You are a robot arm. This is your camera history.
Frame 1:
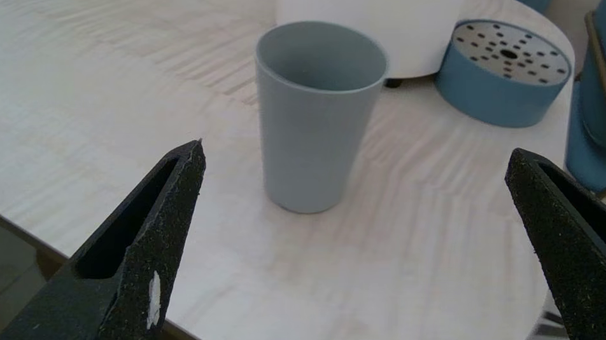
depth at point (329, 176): 27.7cm
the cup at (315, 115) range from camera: 23.3cm
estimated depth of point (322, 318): 24.9cm
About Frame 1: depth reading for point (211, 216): 29.6cm
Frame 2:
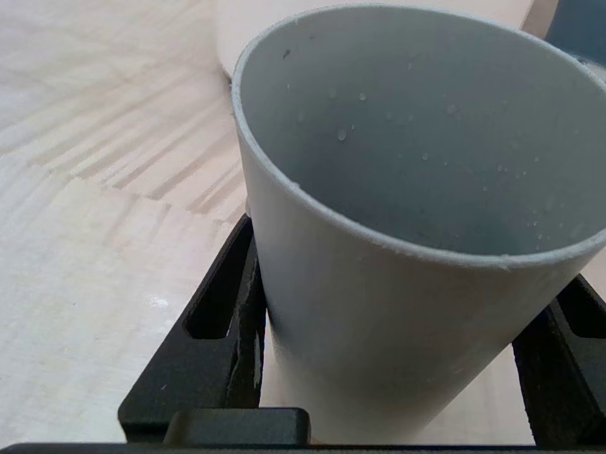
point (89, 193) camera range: 22.6cm
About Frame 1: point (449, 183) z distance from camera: 33.6cm
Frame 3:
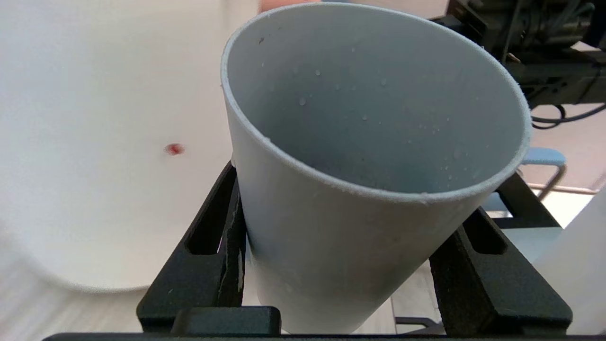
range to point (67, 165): 16.9cm
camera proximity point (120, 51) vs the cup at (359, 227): the cup at (359, 227)
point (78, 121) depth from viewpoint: 15.2cm
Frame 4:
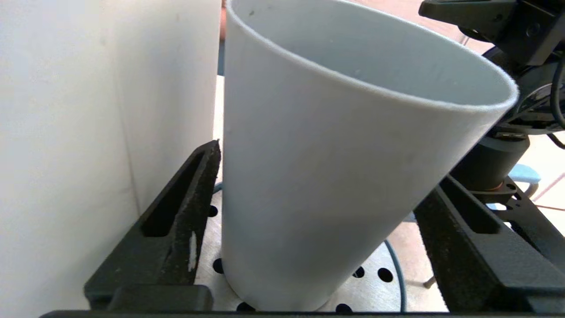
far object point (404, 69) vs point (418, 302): point (418, 302)
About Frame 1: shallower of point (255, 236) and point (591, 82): point (255, 236)
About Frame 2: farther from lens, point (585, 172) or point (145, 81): point (145, 81)
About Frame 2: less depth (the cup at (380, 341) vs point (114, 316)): the cup at (380, 341)
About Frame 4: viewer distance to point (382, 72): 10.4cm
